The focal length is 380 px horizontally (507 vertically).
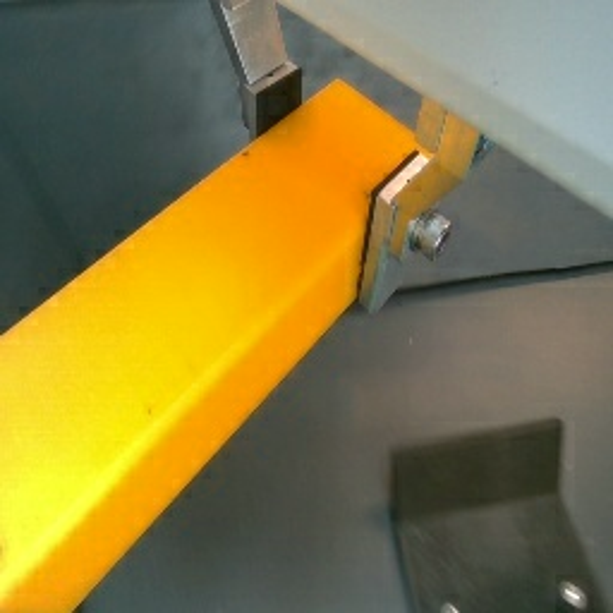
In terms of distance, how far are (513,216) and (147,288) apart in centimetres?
34.9

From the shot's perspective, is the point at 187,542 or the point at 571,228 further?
the point at 571,228

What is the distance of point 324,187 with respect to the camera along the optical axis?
0.118m

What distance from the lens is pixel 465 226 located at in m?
0.341

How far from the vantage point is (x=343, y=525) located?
0.838ft

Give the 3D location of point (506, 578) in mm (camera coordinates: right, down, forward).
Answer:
(131, 128, 235)

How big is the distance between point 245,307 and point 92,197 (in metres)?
0.265

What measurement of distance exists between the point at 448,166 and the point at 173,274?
7.7cm

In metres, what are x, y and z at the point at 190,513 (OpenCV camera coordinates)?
(-0.075, 0.106, 0.258)

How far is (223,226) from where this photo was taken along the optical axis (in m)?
0.110

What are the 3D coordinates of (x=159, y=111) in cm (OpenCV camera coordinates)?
(-11.3, -12.0, 30.1)

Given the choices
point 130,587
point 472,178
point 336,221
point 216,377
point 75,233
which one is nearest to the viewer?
point 216,377

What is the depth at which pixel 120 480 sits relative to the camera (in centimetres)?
8.2

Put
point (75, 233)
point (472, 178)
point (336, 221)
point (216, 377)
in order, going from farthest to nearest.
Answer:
point (472, 178) > point (75, 233) > point (336, 221) > point (216, 377)

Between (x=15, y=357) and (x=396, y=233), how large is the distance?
102mm

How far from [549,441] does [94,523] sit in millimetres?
276

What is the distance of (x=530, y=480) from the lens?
255 millimetres

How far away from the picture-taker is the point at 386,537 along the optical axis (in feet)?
0.826

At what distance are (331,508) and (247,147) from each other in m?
0.202

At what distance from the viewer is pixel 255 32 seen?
121mm

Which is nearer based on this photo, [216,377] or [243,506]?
[216,377]

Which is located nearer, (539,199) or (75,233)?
(75,233)

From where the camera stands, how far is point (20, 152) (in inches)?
11.54
